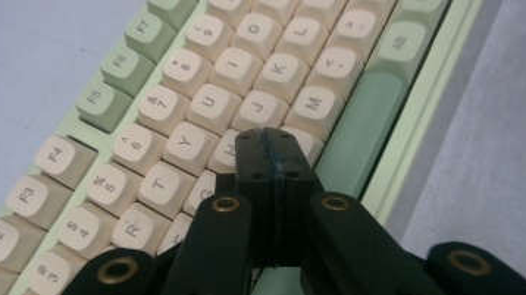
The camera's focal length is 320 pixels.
Operator: Does dragging the long green spacebar rightward take it away from the middle of the image?
Robot: yes
Operator: With the photo rotated by two full turns, is the cream letter keys at column 187, row 147 to the right or left of the long green spacebar?
Robot: left
